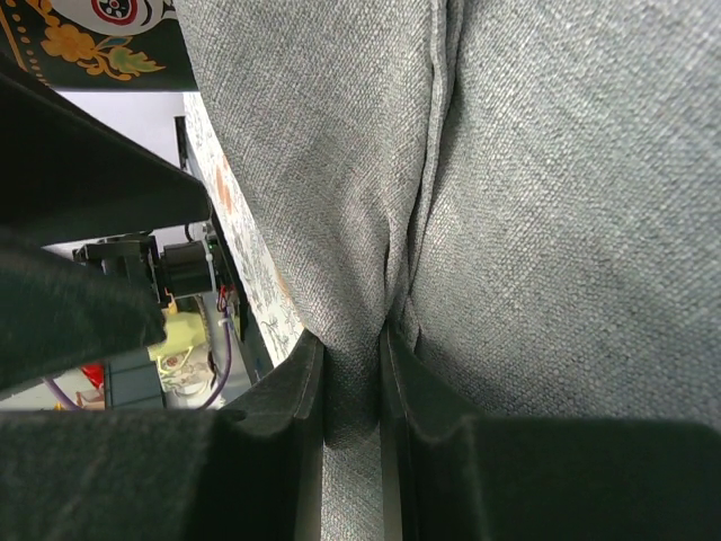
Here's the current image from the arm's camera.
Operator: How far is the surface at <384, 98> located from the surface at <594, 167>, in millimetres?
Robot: 53 millimetres.
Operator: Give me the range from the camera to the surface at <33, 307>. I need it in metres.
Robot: 0.08 metres.
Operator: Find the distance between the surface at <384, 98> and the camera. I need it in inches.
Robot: 4 inches.
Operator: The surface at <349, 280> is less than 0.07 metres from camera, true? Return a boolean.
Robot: False
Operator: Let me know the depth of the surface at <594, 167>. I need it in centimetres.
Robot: 8 centimetres.
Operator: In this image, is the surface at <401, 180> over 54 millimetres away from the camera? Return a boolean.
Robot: True
